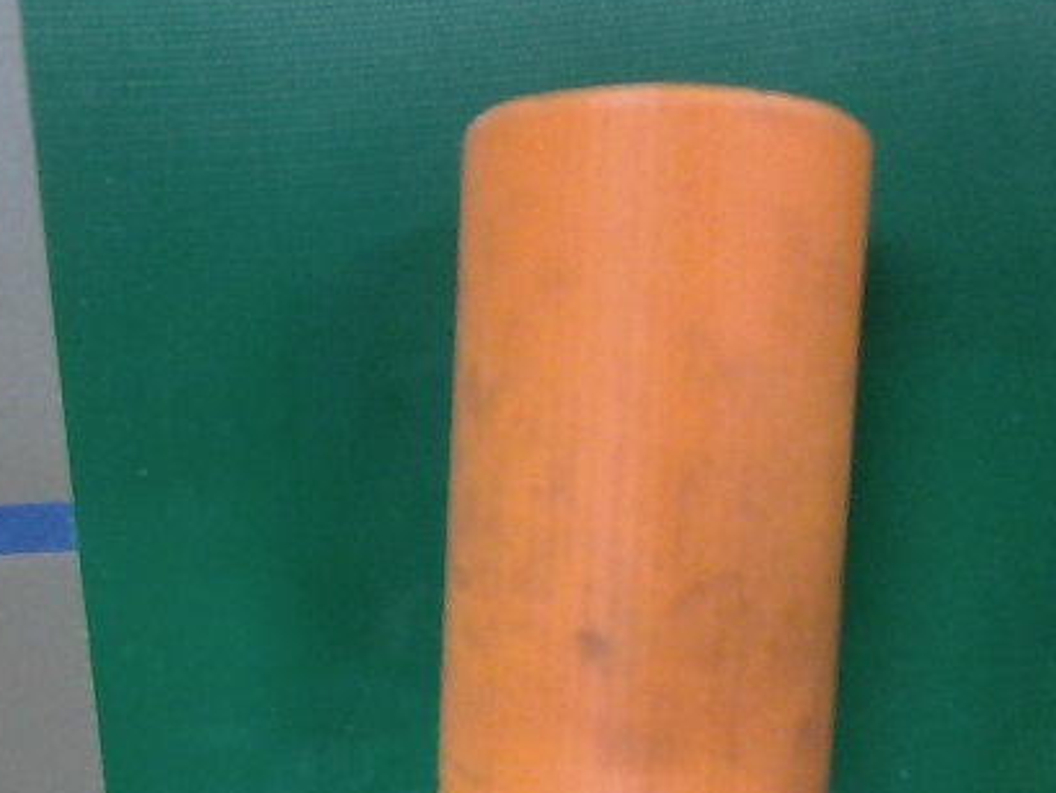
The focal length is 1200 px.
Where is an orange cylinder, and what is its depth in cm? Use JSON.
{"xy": [662, 241], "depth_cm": 12.1}
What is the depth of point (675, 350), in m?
0.122
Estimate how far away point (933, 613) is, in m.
0.156
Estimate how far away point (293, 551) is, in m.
0.162
